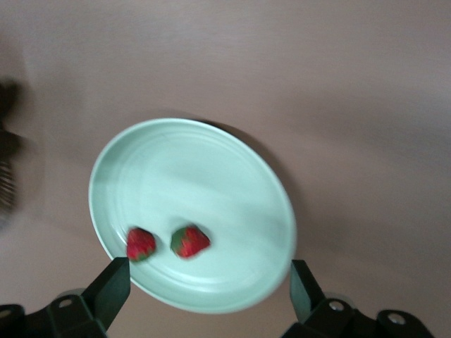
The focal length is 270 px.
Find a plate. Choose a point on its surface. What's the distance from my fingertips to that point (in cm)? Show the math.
Where the fingertips would meet: pixel (210, 275), depth ~ 16.4 cm
Plate: pixel (191, 177), depth ~ 25.2 cm
Forward = object depth - fingertip depth = 25.2 - 16.4 = 8.8 cm
Right of the fingertips ~ -2.3 cm
Down from the fingertips ~ -5.8 cm
Straight-line distance = sqrt(forward**2 + right**2 + down**2) = sqrt(8.8**2 + (-2.3)**2 + (-5.8)**2) = 10.8 cm
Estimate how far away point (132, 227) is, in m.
0.286
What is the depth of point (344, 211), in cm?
23.2
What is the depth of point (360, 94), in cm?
20.0
